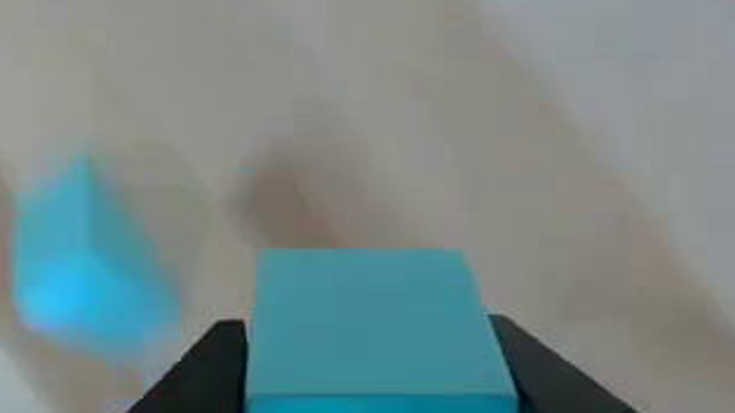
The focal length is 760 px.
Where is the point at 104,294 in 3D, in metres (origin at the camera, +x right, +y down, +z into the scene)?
(-0.070, 0.023, 0.196)

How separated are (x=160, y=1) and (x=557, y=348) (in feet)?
0.455

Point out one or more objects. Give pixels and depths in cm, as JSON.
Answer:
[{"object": "light cyan cube", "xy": [362, 388], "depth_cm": 7.6}]

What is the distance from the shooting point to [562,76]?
19.1 cm

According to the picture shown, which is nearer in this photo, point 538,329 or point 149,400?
point 149,400

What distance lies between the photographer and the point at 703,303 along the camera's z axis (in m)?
0.194

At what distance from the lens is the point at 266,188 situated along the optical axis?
20.7cm

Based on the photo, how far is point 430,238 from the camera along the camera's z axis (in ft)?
0.661

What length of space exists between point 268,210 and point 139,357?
0.062m

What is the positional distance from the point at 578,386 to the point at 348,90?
0.127 m

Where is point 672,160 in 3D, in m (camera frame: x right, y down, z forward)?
(0.071, -0.011, 0.190)

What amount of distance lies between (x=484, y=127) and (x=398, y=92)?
23mm

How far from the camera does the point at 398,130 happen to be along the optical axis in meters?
0.199

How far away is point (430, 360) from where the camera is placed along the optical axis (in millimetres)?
82

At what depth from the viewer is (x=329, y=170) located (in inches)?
7.99

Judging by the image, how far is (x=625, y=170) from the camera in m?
0.192

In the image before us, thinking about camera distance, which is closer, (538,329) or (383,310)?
(383,310)

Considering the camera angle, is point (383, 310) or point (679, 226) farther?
point (679, 226)
